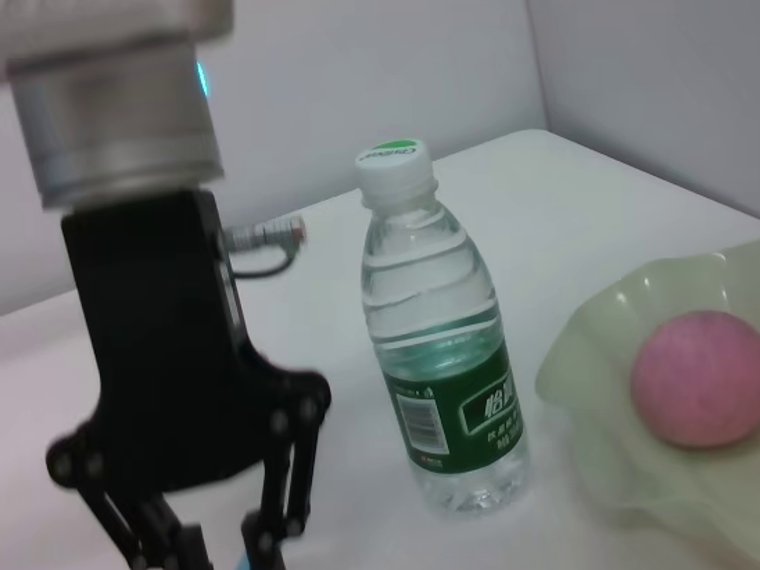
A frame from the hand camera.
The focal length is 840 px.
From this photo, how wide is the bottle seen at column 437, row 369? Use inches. approx. 2.3 inches
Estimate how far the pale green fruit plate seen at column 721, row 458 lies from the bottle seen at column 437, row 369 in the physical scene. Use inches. approx. 5.8 inches
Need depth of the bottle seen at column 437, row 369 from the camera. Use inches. approx. 14.4 inches
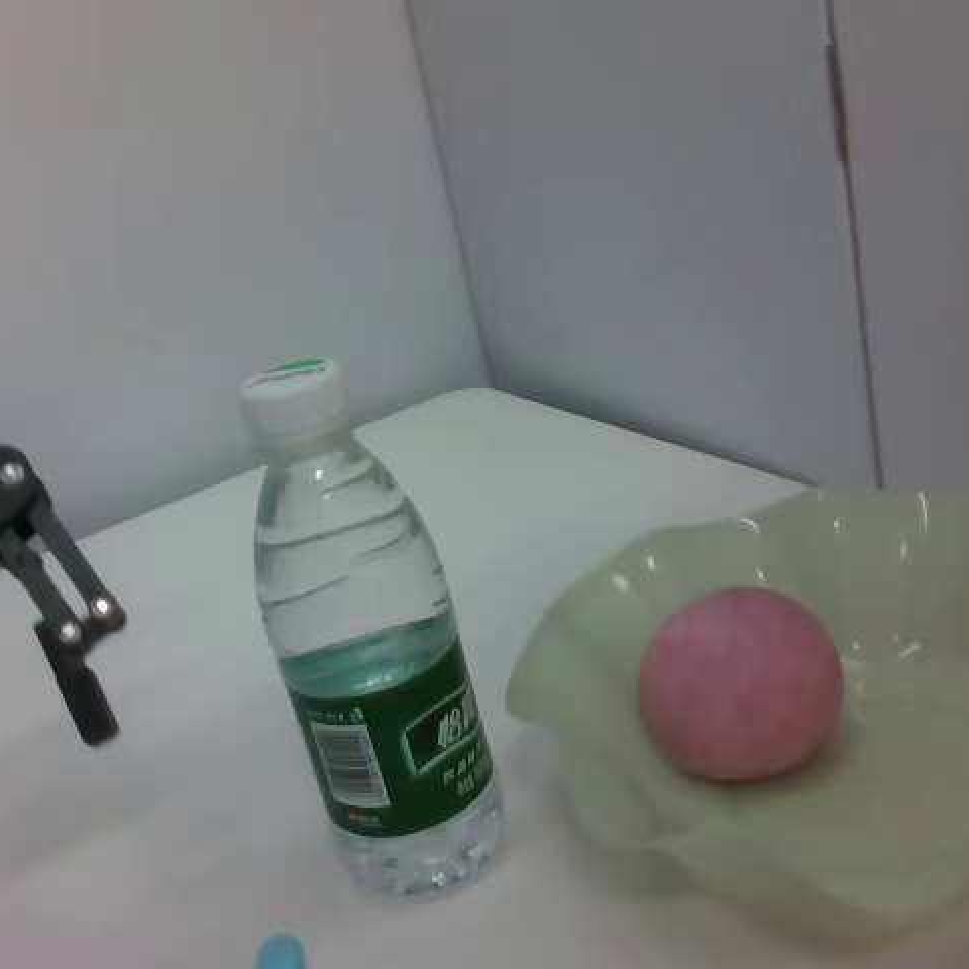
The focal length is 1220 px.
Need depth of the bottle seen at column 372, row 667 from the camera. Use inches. approx. 14.8 inches
